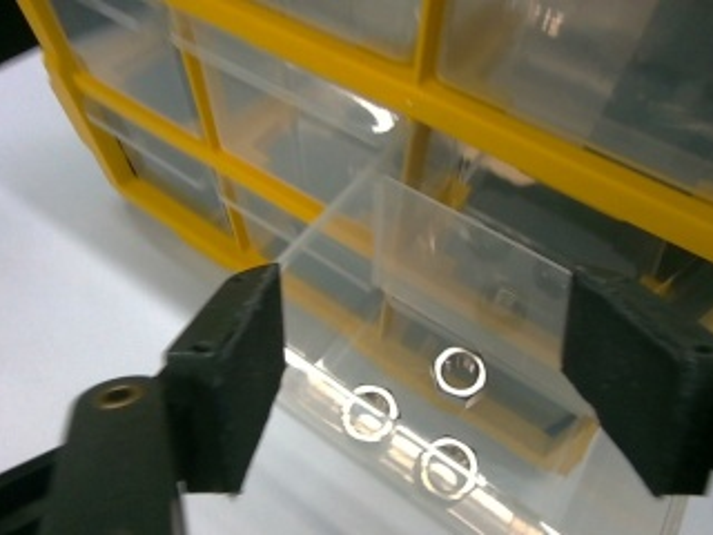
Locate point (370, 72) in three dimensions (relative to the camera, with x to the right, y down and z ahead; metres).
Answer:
(0.005, -0.067, 0.165)

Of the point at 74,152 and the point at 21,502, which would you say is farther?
the point at 74,152

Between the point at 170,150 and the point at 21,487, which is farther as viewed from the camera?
the point at 170,150

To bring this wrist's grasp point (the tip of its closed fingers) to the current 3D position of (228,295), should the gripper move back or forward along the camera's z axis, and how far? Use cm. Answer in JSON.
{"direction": "back", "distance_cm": 2.3}

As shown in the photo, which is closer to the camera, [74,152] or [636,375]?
[636,375]

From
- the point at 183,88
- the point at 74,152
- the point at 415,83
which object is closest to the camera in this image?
the point at 415,83

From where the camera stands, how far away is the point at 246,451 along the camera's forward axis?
0.079 m

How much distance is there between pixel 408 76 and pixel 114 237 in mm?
313

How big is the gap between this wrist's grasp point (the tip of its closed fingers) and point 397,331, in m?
0.192

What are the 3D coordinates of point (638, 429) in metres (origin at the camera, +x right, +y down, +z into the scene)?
(0.047, 0.027, 0.078)

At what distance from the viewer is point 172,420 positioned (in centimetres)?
6.8

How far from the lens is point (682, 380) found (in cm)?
6.8

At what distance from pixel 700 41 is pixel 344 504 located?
27.4cm

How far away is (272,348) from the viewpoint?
0.093m

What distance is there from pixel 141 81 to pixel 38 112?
27.3 cm

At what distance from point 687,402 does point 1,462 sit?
35.8 cm

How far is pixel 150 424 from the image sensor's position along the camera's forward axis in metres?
0.062

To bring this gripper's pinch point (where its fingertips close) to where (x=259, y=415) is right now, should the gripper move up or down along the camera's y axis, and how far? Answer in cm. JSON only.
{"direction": "down", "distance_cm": 1.9}

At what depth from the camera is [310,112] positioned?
190mm

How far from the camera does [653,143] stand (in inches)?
5.11

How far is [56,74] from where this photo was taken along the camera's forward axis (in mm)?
310

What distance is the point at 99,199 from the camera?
41.4 centimetres

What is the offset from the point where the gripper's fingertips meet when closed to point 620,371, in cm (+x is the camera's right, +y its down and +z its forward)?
(3.2, 1.2, -2.9)

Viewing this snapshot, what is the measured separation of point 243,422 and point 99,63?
28.9 centimetres

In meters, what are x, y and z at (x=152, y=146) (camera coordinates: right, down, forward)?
(-0.126, -0.075, 0.306)

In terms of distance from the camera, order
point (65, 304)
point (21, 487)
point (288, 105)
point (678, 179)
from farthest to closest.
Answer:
point (65, 304), point (288, 105), point (678, 179), point (21, 487)
